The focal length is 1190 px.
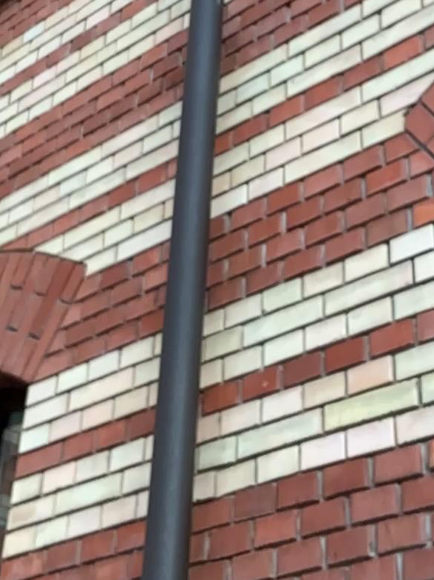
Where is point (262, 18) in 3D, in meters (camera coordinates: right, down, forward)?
(0.13, -0.77, 3.33)

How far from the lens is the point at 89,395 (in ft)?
10.7

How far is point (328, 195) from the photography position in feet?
9.54

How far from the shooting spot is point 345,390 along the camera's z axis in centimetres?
261

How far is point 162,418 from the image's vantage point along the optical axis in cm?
301

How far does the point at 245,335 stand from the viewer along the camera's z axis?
293cm

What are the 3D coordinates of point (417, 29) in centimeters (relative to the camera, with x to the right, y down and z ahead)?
(50, -64, 289)

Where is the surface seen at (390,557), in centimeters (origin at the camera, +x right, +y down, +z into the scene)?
(34, 52, 237)

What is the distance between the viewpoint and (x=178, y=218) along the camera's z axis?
319 centimetres

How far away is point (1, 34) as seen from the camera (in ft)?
15.1

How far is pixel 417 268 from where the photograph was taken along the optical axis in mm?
2593

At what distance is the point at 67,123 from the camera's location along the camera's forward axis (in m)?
3.93
